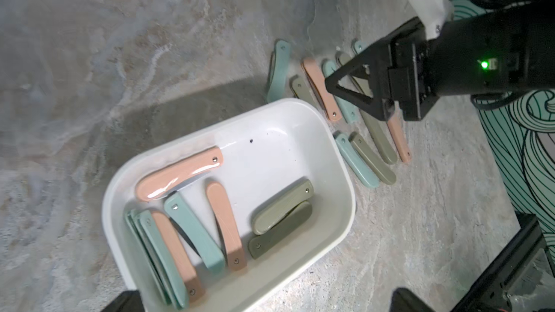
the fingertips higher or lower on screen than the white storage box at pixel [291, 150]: lower
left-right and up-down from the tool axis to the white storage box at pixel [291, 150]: right: 1.6 inches, down: 2.4 inches
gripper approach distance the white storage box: 10.0 inches
